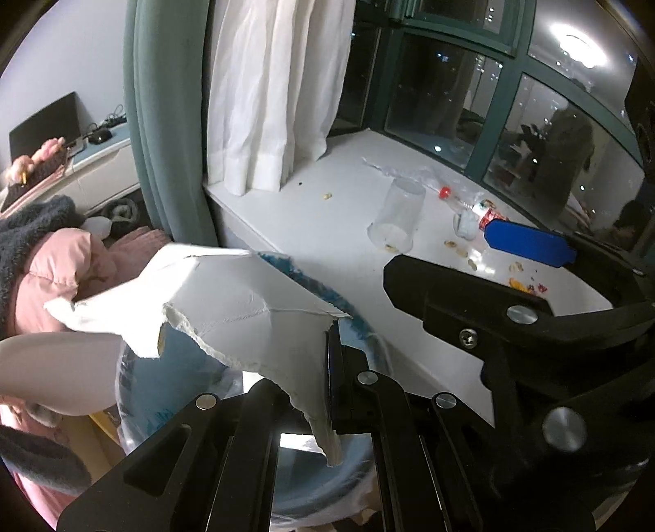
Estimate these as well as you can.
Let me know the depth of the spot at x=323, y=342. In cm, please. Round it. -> 9 centimeters
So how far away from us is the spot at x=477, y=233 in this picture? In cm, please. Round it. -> 55 centimeters
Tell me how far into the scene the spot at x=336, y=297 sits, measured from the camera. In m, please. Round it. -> 0.24 meters
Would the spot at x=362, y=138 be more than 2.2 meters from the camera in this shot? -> No
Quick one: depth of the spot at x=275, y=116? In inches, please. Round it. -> 17 inches
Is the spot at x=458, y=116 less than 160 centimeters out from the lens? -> Yes
